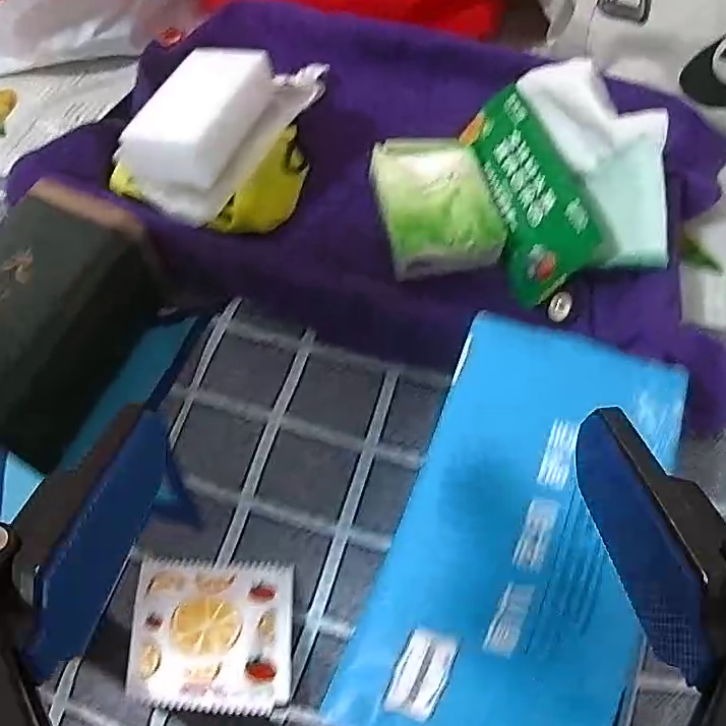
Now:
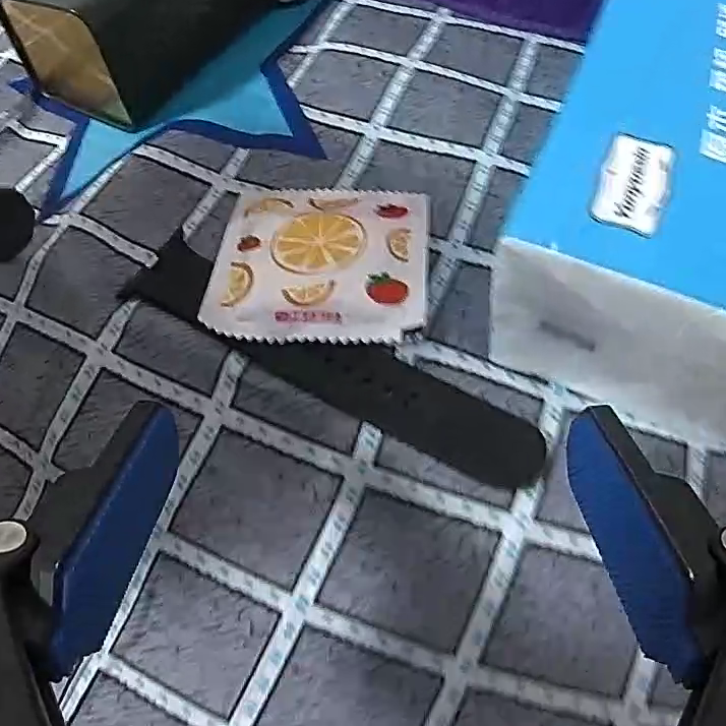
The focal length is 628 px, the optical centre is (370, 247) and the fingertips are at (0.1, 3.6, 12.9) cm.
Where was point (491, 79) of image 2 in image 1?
[349, 432]
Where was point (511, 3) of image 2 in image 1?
[370, 338]
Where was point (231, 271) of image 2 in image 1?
[143, 647]
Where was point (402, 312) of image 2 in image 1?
[272, 689]
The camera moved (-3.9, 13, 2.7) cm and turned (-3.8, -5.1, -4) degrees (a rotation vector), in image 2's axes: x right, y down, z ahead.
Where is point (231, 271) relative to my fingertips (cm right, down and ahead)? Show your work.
Match in image 1: (143, 647)
Lens distortion: too large to triangulate
Depth ≈ 18.8 cm
Right of the camera ≈ -4.3 cm
Down from the camera ≈ 0.8 cm
From the fingertips = (right, down, depth) - fingertips = (-4.3, 0.8, 18.8) - (0.1, 3.6, 12.9) = (-4.4, -2.8, 5.9) cm
Between the fingers? no
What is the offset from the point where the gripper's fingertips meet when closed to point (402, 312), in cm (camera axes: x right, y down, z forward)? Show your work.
Match in image 1: (272, 689)
Lens distortion: too large to triangulate
Depth ≈ 17.4 cm
Right of the camera = (x - centre x) * depth / focal length = (402 - 370) * 17.4 / 628 = 0.9 cm
Down from the camera = (y - centre y) * depth / focal length = (312 - 247) * 17.4 / 628 = 1.8 cm
From the fingertips = (right, down, depth) - fingertips = (0.9, 1.8, 17.4) - (0.1, 3.6, 12.9) = (0.8, -1.8, 4.5) cm
Between the fingers? no
